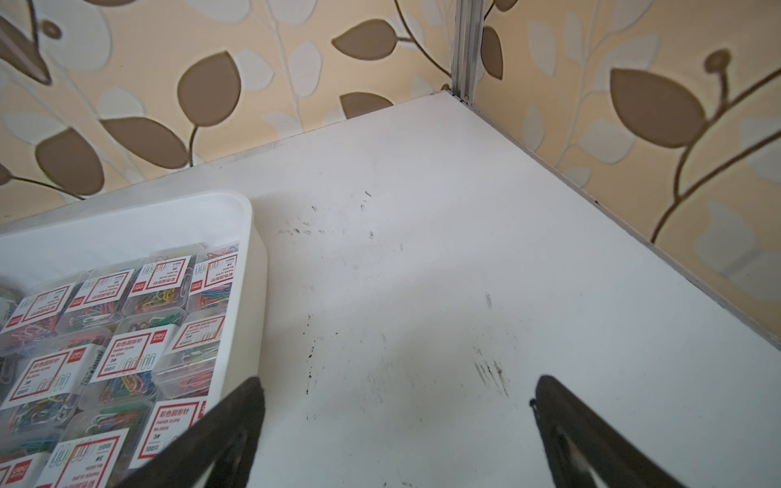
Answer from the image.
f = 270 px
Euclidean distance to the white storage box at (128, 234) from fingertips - 0.330 meters
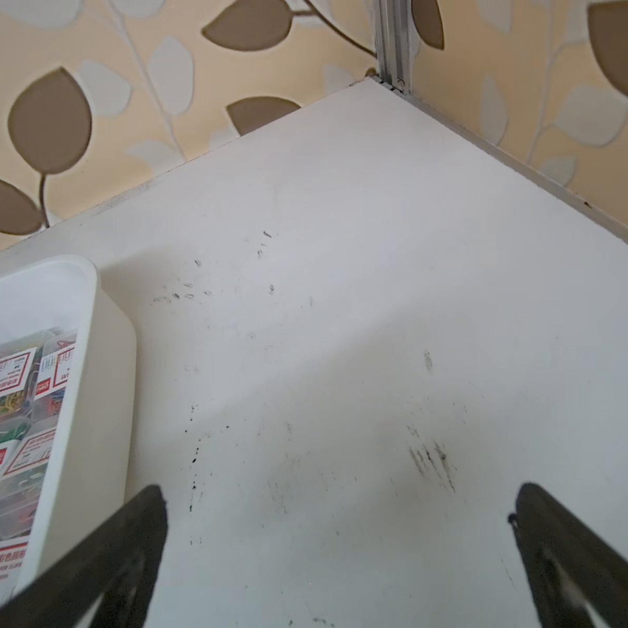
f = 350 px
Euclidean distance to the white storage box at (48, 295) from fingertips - 0.309 meters
